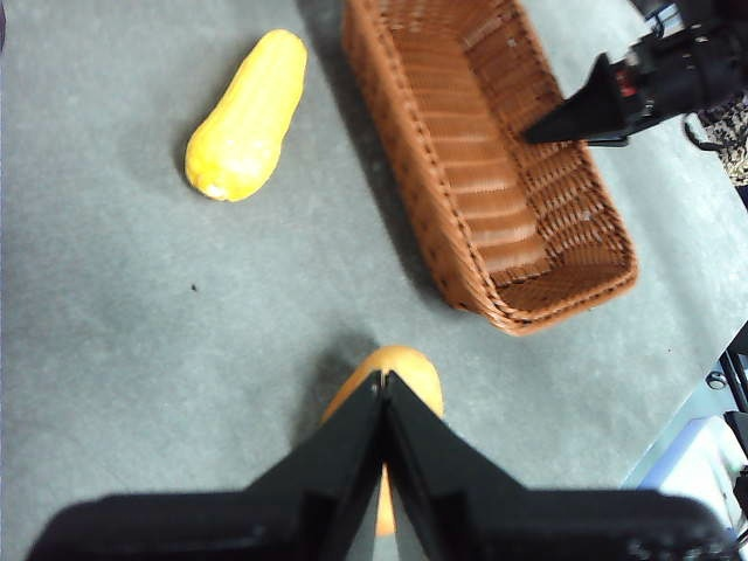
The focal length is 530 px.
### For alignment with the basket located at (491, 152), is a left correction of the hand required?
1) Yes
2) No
2

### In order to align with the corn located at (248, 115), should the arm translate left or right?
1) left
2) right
1

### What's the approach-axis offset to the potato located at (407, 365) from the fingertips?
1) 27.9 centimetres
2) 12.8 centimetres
2

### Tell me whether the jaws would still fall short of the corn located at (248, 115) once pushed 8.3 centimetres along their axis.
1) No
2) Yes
2

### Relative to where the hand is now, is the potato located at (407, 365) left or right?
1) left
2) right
2

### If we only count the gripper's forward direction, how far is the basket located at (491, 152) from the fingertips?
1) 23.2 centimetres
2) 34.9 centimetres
2

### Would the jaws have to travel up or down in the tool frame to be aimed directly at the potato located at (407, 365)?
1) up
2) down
2

